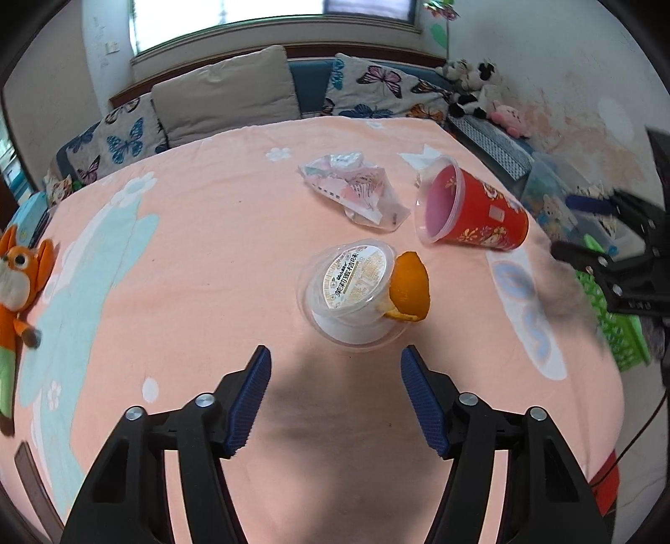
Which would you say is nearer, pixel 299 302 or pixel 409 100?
pixel 299 302

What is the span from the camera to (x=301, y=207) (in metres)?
0.275

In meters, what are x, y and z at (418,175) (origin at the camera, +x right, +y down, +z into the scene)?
(0.119, -0.153, 0.326)

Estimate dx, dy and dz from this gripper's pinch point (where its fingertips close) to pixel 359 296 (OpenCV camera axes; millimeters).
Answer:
(16, -27, 31)

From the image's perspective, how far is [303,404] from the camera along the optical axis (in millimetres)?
164

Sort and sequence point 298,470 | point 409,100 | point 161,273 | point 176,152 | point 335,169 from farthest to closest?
point 409,100 > point 176,152 > point 335,169 > point 161,273 > point 298,470

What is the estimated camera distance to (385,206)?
0.248 m

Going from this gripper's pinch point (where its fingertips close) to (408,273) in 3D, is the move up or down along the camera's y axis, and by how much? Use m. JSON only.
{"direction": "up", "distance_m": 0.042}

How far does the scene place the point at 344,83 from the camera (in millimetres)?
847

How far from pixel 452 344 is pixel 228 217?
0.853 ft

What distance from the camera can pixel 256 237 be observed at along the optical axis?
249 millimetres

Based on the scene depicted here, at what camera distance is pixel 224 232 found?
253 millimetres

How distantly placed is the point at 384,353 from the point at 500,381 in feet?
0.349

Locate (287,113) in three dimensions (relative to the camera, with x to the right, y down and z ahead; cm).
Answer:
(-19.5, -70.4, 87.9)

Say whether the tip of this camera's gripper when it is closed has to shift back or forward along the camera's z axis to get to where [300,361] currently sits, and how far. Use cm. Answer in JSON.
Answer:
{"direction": "forward", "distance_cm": 5.1}

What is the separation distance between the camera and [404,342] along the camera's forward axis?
7.59 inches

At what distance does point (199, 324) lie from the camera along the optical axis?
0.194m

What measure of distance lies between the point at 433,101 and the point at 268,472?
135.7 centimetres

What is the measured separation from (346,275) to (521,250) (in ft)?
0.789

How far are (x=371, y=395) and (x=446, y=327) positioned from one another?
0.085m

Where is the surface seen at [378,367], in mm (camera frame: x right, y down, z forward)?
(32, 61, 181)

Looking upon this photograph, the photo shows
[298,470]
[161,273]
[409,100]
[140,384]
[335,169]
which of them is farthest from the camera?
[409,100]

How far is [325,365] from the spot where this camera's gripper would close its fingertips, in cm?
5.6

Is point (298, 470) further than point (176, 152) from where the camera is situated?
No

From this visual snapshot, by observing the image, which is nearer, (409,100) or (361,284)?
(361,284)

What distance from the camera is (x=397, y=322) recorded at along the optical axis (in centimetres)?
20.2

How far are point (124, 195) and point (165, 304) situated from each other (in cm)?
27.6
